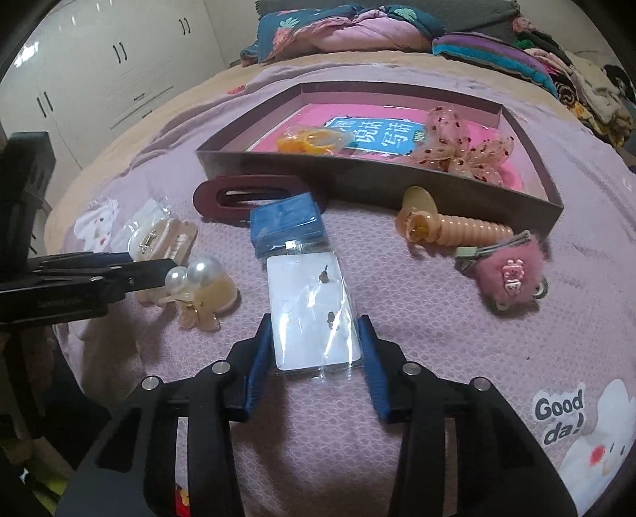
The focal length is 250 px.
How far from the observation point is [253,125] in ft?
0.838

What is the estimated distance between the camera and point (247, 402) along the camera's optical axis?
0.065 meters

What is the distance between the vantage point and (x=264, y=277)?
0.472ft

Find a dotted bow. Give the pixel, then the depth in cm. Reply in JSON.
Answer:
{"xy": [457, 151], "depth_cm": 15.3}

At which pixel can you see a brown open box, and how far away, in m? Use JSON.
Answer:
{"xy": [358, 179], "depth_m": 0.150}

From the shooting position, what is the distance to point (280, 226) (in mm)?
138

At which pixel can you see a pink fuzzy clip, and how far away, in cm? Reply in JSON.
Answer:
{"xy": [509, 271], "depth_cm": 9.1}

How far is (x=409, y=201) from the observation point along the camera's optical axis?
0.443ft

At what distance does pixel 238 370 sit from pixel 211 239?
123mm

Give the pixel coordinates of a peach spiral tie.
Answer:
(457, 233)

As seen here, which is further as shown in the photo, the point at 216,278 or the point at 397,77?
the point at 397,77

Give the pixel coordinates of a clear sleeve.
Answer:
(310,314)

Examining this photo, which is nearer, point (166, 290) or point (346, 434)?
point (346, 434)

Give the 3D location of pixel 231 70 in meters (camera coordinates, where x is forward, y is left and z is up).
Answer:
(1.132, 0.540, 1.210)

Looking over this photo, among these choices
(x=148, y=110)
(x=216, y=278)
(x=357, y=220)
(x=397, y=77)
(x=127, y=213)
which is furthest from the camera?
(x=148, y=110)

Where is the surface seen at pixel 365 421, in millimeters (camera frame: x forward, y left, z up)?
(88, -22, -70)

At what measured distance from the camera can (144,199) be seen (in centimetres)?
23.5

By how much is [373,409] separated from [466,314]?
67 millimetres

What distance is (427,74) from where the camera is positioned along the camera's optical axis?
0.389 meters

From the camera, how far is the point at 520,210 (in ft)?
0.351

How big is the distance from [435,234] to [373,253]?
3.7 cm

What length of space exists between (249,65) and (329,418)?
172.2cm
